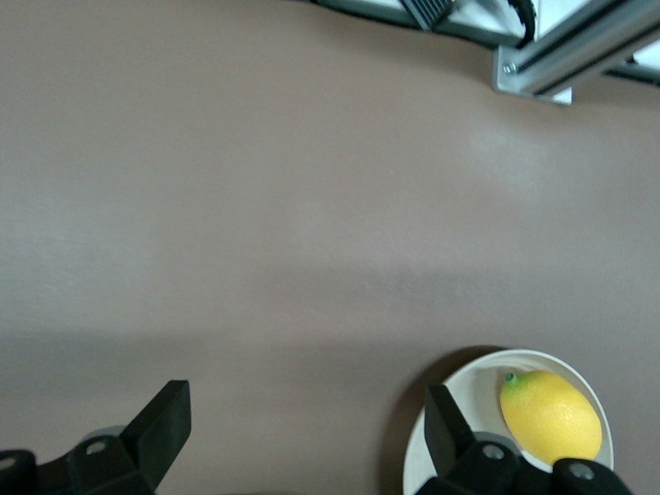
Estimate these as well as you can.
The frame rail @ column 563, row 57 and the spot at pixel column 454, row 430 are 32.0 centimetres apart.
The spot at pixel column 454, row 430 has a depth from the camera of 11.8 centimetres.
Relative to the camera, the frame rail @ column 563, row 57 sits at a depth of 31.3 centimetres.
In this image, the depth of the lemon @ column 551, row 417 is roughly 29.1 centimetres.
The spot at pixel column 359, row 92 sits 33.2 centimetres from the camera.
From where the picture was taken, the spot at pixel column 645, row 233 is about 39.7 centimetres away.
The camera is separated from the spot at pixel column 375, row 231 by 33.2 centimetres.
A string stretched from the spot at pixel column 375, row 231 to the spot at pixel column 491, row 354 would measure 13.6 centimetres.
